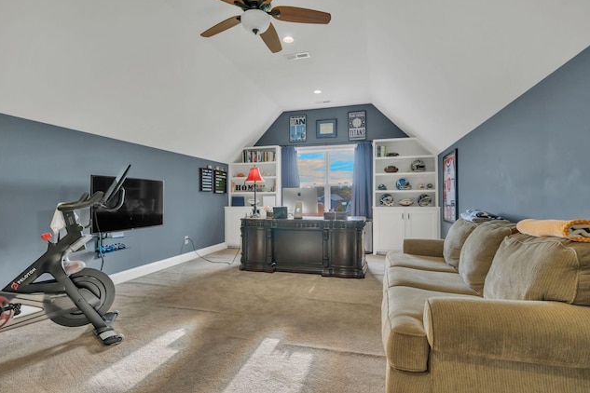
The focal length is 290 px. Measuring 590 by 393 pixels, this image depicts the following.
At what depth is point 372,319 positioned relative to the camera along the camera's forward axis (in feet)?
8.74

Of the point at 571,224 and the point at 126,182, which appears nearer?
the point at 571,224

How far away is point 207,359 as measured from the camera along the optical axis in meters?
2.02

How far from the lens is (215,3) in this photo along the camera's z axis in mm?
2808

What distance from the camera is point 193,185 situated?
18.0ft

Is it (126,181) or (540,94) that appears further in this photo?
(126,181)

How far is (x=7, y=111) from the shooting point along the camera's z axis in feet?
8.81

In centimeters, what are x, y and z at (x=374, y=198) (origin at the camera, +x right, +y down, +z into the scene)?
(156, 5, 583)

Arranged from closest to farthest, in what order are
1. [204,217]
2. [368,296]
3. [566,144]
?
[566,144]
[368,296]
[204,217]

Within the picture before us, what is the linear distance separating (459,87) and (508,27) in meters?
1.06

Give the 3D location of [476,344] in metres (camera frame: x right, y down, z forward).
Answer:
(0.77, 0.62, 1.25)

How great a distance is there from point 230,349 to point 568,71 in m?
2.87

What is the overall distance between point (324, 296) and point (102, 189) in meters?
2.88

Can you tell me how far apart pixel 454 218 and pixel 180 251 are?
4457mm

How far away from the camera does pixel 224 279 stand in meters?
4.00

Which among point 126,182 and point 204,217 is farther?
point 204,217

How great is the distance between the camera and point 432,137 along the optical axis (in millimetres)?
4913

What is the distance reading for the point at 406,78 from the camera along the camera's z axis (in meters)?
3.63

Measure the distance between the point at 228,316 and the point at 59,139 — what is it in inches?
104

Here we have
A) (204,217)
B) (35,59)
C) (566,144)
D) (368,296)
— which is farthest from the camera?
(204,217)

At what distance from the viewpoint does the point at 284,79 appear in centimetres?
476

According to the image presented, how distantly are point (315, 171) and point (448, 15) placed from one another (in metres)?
4.58

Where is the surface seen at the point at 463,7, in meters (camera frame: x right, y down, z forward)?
(1.14, -1.28, 2.00)
